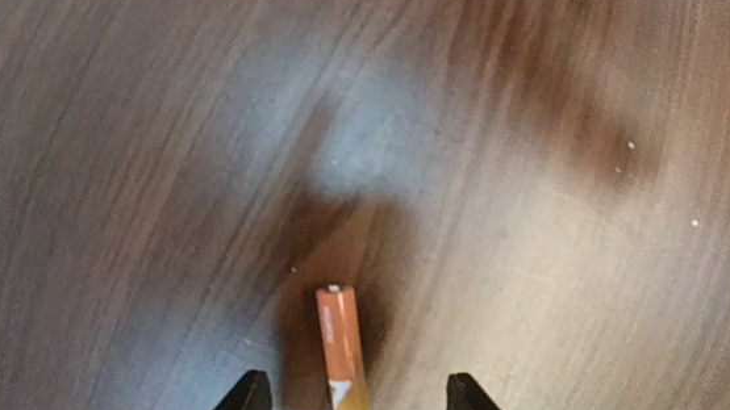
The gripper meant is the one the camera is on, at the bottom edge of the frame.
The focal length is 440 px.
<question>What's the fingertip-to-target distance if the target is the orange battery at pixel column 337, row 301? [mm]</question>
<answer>28 mm</answer>
